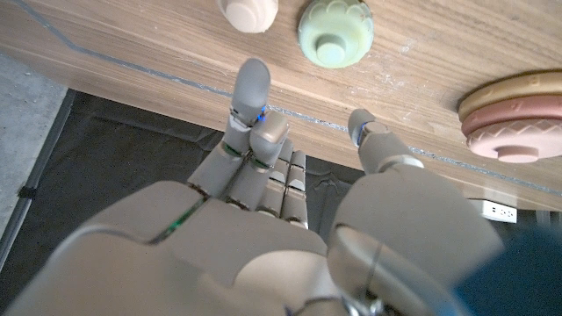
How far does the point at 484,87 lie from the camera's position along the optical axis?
0.20 metres

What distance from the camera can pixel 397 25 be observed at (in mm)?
160

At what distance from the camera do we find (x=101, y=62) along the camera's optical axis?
34.1cm

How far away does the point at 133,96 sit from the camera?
0.47m

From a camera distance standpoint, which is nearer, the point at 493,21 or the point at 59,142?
the point at 493,21

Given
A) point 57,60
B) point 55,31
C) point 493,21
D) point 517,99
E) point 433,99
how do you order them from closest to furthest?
point 493,21, point 517,99, point 433,99, point 55,31, point 57,60

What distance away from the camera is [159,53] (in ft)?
0.90

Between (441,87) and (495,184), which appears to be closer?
(441,87)

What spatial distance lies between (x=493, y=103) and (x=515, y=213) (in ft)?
2.56

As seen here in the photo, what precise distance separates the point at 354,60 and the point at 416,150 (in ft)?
0.99

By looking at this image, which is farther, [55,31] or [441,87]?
[55,31]

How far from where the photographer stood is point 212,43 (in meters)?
0.23

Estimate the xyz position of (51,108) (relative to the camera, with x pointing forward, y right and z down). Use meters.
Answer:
(0.518, -0.616, -0.138)

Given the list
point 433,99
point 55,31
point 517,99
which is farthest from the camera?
point 55,31

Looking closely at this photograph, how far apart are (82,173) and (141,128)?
0.18 m

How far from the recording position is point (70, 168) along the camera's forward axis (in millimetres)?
516

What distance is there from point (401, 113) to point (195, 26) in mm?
282

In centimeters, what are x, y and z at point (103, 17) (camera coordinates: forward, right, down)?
(23.1, -21.4, -16.1)

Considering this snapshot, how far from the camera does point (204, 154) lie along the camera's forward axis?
0.57m

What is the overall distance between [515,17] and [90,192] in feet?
2.57

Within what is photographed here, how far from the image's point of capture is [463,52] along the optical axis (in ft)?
0.56

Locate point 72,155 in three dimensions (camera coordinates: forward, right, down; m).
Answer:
(0.521, -0.563, -0.022)

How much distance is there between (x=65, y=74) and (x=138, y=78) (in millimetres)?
222
